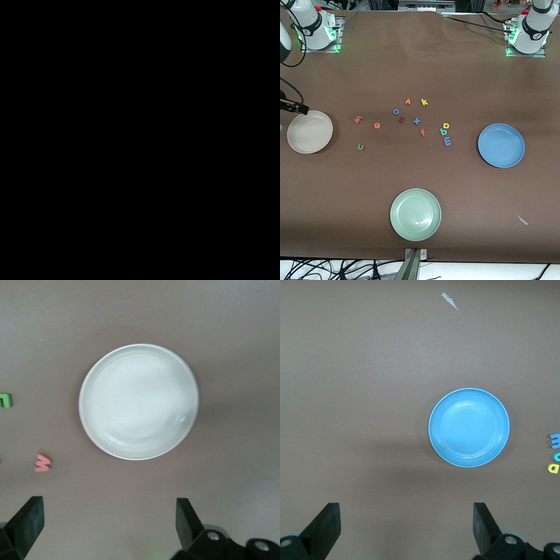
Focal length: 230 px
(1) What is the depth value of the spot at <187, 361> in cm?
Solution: 39
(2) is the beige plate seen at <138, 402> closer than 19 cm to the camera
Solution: No
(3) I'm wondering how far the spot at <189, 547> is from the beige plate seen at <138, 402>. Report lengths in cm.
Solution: 31
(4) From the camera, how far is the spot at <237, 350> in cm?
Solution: 39
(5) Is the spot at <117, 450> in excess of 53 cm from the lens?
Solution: No
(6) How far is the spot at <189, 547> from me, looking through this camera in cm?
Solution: 10
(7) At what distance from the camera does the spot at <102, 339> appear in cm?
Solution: 36
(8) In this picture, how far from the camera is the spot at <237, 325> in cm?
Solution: 38
